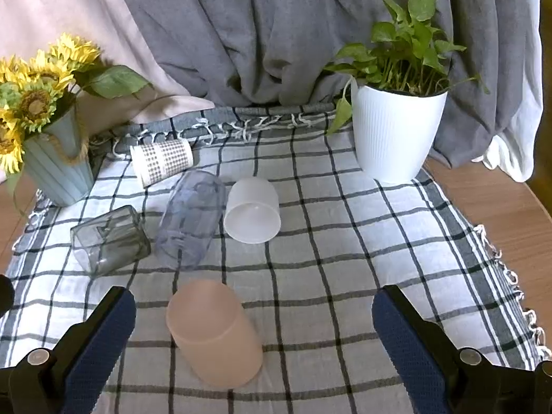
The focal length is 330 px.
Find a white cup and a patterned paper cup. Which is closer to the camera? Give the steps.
White cup: pixel (252, 210), depth ≈ 38.5 cm
Patterned paper cup: pixel (161, 158), depth ≈ 50.2 cm
Depths: 38.5 < 50.2
Answer: white cup
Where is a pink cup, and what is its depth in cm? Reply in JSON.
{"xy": [214, 334], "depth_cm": 22.2}
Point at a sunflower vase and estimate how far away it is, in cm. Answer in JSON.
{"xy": [59, 160], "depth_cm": 45.3}
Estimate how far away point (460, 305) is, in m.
0.30
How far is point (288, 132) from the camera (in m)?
0.58
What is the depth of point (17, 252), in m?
0.44
